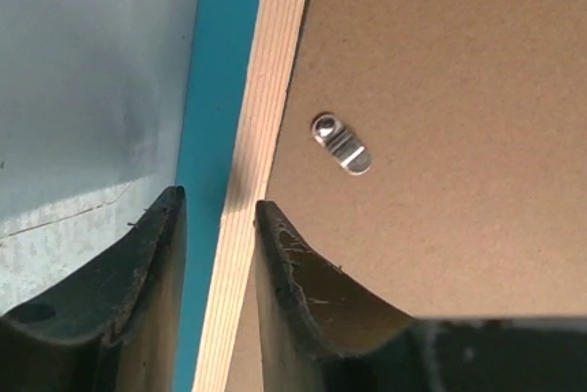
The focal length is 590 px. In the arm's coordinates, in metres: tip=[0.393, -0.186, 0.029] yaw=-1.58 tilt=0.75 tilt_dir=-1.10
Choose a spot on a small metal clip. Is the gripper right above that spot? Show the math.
Small metal clip: at (332, 133)
Spot straight below the gripper: (219, 212)
Offset right in the picture ~ 0.035 m
Offset up in the picture ~ 0.012 m
Picture right, in the arm's axes = (cos(yaw), sin(yaw)) = (cos(-1.58), sin(-1.58)) = (-0.009, -1.000)
Picture up, in the arm's axes = (-sin(yaw), cos(yaw)) = (1.000, -0.009)
Move = offset right * picture right + offset up * picture up = 0.035 * (-0.009, -1.000) + 0.012 * (1.000, -0.009) = (0.012, -0.035) m
Goal = tip + move = (0.393, -0.186) + (0.012, -0.035) = (0.405, -0.221) m
Length of the move = sqrt(0.012**2 + (-0.035)**2) = 0.037 m
Lined up (within 0.02 m)? 0.037 >= 0.02, so no
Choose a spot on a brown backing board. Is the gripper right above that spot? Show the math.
Brown backing board: at (549, 41)
Spot straight below the gripper: (219, 212)
Offset right in the picture ~ 0.098 m
Offset up in the picture ~ 0.030 m
Picture right, in the arm's axes = (cos(yaw), sin(yaw)) = (cos(-1.58), sin(-1.58)) = (-0.009, -1.000)
Picture up, in the arm's axes = (-sin(yaw), cos(yaw)) = (1.000, -0.009)
Move = offset right * picture right + offset up * picture up = 0.098 * (-0.009, -1.000) + 0.030 * (1.000, -0.009) = (0.029, -0.098) m
Goal = tip + move = (0.393, -0.186) + (0.029, -0.098) = (0.422, -0.284) m
Length of the move = sqrt(0.029**2 + (-0.098)**2) = 0.102 m
Lined up (within 0.02 m)? 0.102 >= 0.02, so no
